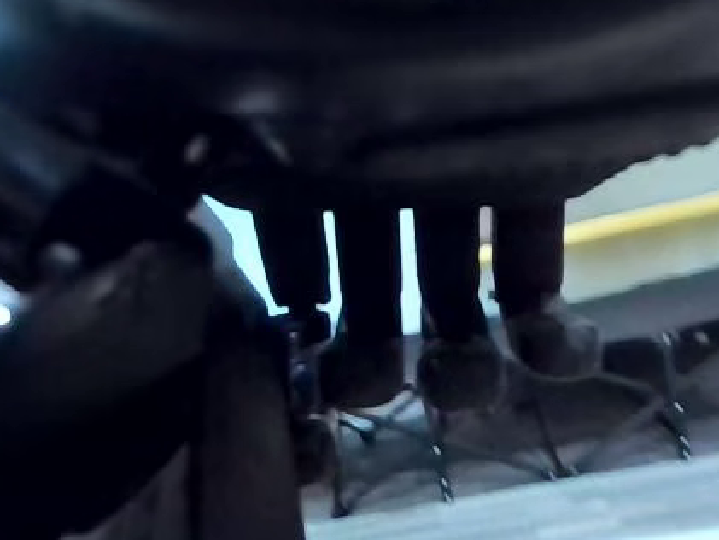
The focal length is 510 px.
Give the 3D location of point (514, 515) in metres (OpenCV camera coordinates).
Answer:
(0.385, 0.609, 1.240)

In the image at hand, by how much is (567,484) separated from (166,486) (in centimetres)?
148.8

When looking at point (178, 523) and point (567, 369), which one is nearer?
point (178, 523)

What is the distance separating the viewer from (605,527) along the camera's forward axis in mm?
1128

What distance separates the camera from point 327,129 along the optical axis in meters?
0.06

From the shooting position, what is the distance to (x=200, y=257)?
2.68 inches

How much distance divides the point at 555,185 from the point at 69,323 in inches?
2.35

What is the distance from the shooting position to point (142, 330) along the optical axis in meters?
0.06

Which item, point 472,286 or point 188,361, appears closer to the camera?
point 188,361

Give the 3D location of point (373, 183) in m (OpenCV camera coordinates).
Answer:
(0.002, -0.010, 0.065)

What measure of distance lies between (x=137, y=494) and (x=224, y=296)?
28 mm

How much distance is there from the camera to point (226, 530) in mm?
62

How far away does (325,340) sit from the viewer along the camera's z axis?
0.341 ft

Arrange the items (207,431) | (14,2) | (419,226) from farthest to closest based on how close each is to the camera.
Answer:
1. (419,226)
2. (207,431)
3. (14,2)

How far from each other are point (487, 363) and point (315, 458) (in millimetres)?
39

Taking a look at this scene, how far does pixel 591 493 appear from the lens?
1.27 metres

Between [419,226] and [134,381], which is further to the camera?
[419,226]

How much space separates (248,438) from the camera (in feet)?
0.23

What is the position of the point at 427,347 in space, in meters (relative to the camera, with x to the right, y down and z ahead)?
(0.014, 0.016, 0.105)

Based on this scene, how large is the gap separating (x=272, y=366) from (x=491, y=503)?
141.7cm

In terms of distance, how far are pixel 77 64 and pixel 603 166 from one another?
0.06m

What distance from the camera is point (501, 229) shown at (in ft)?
0.34

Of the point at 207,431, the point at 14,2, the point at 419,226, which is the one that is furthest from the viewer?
the point at 419,226
